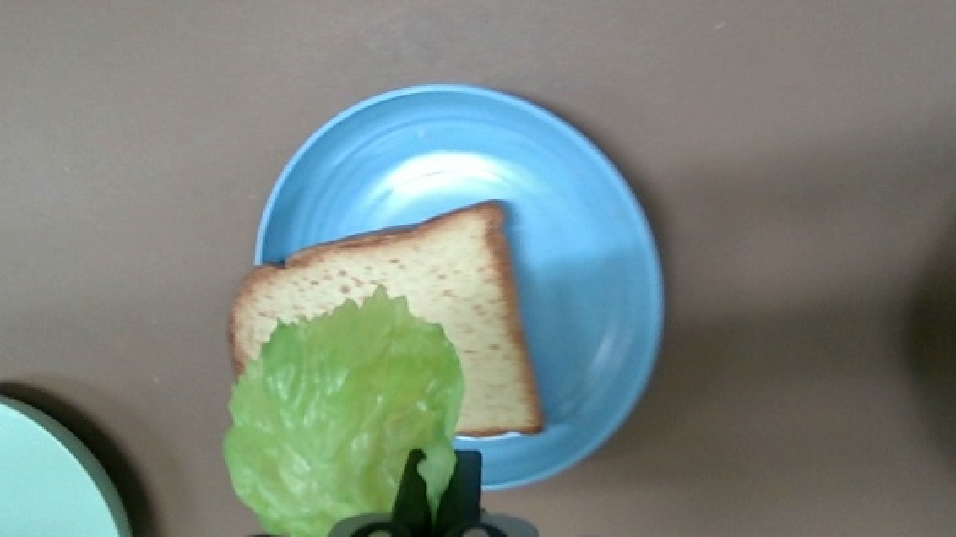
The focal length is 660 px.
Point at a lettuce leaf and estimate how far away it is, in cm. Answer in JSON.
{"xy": [348, 389], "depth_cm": 15.5}
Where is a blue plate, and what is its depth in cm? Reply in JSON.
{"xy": [416, 152], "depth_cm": 31.9}
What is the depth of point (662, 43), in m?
0.293
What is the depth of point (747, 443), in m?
0.323
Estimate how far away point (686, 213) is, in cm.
30.6
